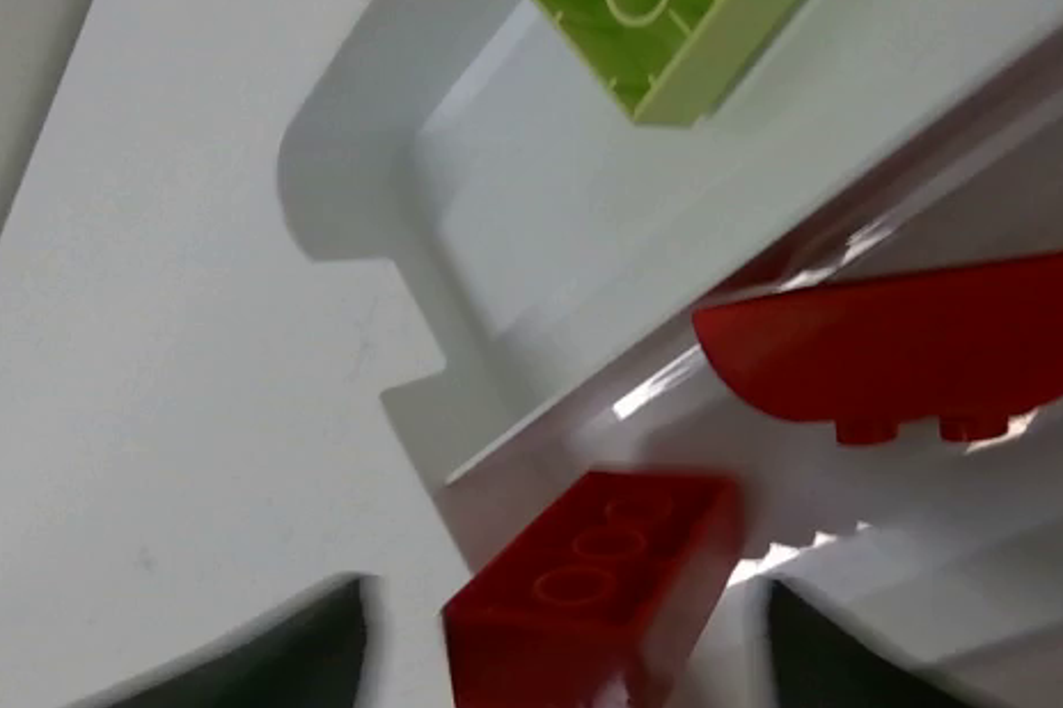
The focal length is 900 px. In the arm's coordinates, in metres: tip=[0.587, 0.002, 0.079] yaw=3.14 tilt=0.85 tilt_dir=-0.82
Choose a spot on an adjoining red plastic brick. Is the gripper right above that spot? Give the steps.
Adjoining red plastic brick: at (571, 635)
Where the gripper would land: (564, 597)
Gap right in the image: about 0.022 m
Gap up in the image: about 0.009 m (measured parallel to the ground, though from here the point appears below the landing spot)
Image right, in the arm's axes = (cos(yaw), sin(yaw)) = (cos(3.14), sin(3.14)) = (-1.000, 0.002)
Image up, in the arm's axes = (-sin(yaw), cos(yaw)) = (-0.002, -1.000)
Move = gap right * image right + gap up * image up = 0.022 * (-1.000, 0.002) + 0.009 * (-0.002, -1.000) = (-0.022, -0.009) m
Goal = tip + move = (0.587, 0.002) + (-0.022, -0.009) = (0.565, -0.007) m
Length of the move = sqrt((-0.022)^2 + (-0.009)^2) = 0.024 m
Lined up (within 0.02 m)? 0.024 >= 0.02, so no
